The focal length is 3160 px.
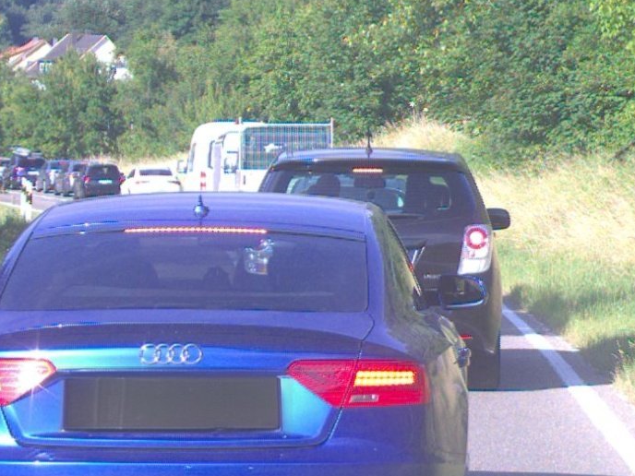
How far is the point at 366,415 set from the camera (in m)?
9.64

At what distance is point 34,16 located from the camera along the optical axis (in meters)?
55.0

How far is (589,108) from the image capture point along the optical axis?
240 feet

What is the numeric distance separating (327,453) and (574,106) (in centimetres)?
6365

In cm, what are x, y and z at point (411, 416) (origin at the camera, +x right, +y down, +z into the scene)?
(28, 54, 964)

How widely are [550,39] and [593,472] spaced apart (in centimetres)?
5681

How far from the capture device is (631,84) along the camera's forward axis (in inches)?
2380

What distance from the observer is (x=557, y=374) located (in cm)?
2259

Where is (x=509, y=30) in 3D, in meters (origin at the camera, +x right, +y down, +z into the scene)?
(4.78, -5.14, 78.87)

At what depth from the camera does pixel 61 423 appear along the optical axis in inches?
377

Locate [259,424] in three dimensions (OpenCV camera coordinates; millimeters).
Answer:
(-174, 564, 9618)

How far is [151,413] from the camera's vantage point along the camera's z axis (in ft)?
31.9

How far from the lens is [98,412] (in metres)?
9.28

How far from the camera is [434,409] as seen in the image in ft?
31.6
